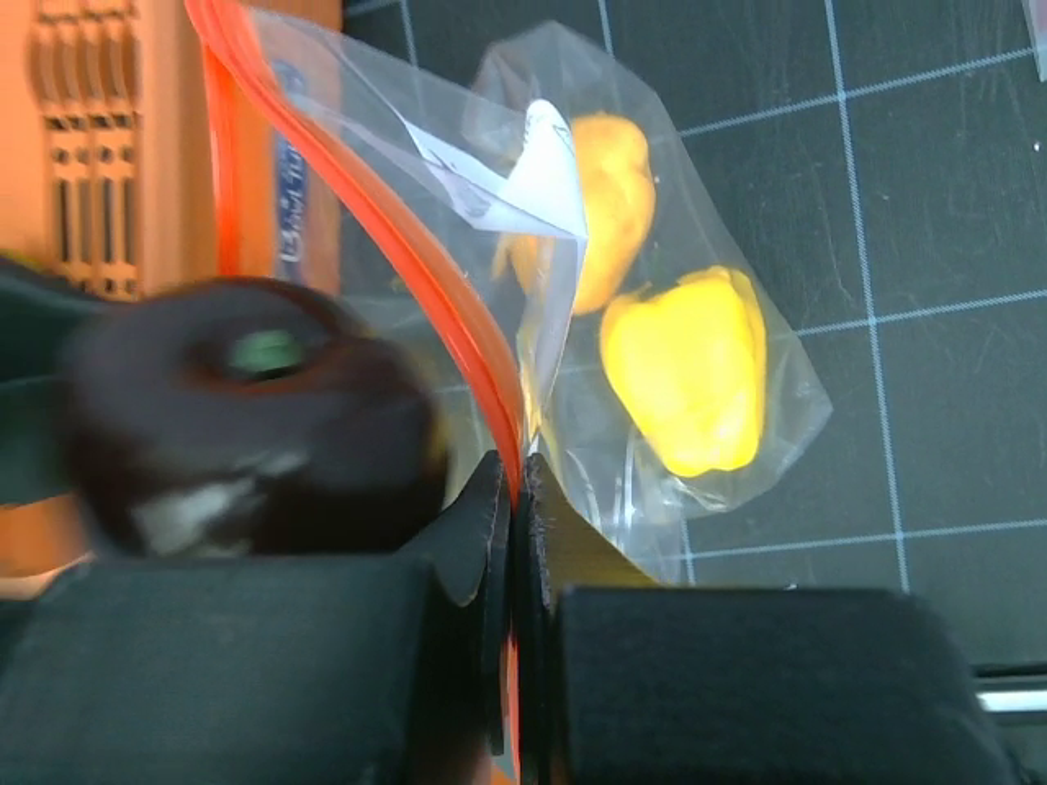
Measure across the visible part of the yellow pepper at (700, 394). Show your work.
True size ≈ 8.5 cm
Opposite edges: (667, 292), (724, 469)
Size in pixels = √((724 - 667)² + (469 - 292)²) = 186 px
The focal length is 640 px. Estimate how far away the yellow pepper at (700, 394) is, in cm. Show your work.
Depth = focal length × true size / size in pixels = 640 × 8.5 / 186 = 29.2 cm
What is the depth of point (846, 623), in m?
0.031
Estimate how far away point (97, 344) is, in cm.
10.8
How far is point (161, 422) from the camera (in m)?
0.096
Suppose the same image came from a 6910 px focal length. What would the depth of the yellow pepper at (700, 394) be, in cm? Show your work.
Depth = focal length × true size / size in pixels = 6910 × 8.5 / 186 = 315.8 cm
